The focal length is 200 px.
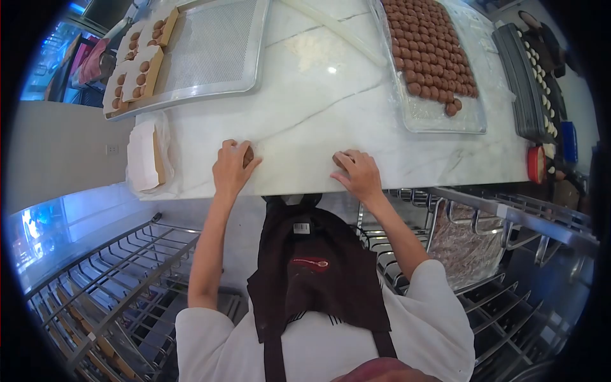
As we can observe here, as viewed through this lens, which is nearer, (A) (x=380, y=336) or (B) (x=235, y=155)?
(A) (x=380, y=336)

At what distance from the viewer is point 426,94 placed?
1.459ft

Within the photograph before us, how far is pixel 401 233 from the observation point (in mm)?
380

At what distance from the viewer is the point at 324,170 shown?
18.99 inches

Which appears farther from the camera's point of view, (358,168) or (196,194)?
(196,194)

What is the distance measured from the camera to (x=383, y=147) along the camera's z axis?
48.8cm

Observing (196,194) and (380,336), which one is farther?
(196,194)

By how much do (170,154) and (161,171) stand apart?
57 millimetres

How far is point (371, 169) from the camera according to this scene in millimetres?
425

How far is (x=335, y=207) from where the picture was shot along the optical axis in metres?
1.362

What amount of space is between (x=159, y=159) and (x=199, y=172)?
0.423 ft

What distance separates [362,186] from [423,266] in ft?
0.723

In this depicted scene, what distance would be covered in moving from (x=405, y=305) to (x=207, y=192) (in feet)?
1.784

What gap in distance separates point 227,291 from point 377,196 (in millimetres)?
580

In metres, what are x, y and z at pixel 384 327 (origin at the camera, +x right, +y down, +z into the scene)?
(0.102, 0.178, 0.195)

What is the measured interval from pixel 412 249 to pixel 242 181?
1.358 feet

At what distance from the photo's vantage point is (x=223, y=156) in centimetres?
41.6

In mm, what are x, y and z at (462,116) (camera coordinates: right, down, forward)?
(521, -251, 466)

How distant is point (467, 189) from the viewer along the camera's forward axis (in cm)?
93.0

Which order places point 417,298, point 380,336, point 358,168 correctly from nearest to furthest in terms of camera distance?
point 380,336, point 417,298, point 358,168

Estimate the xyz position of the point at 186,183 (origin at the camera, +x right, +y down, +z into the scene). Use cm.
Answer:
(-34.6, -2.3, 48.6)

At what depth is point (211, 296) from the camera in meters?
0.334

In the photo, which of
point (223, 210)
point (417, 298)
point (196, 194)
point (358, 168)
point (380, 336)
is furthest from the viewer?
point (196, 194)
